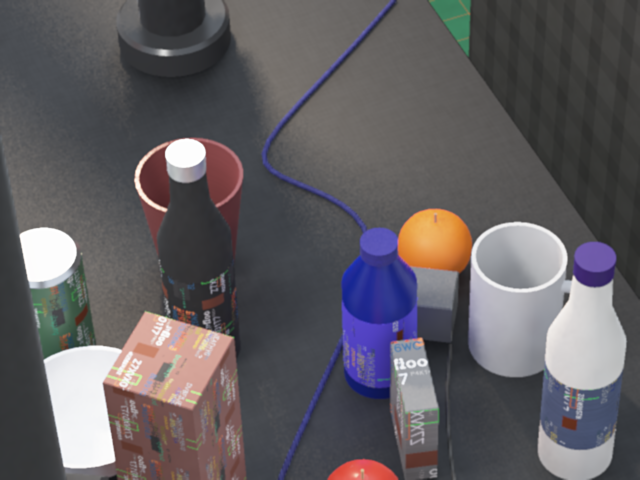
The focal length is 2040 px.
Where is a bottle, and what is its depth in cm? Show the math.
Pixel: (376, 312)
Opposite edges: (342, 313), (416, 313)
Span in pixels = 416 - 342 = 74 px
Real span ≈ 5.9 cm
Depth = focal length · real span / span in pixels = 2040 · 5.9 / 74 = 162.6 cm
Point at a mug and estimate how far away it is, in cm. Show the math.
Pixel: (515, 313)
Opposite edges: (517, 376), (523, 223)
Span in pixels = √((523 - 517)² + (376 - 223)²) = 153 px
Real span ≈ 13.0 cm
Depth = focal length · real span / span in pixels = 2040 · 13.0 / 153 = 173.3 cm
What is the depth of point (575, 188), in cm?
233.0
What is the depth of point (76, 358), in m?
1.679
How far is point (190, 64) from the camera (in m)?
1.965
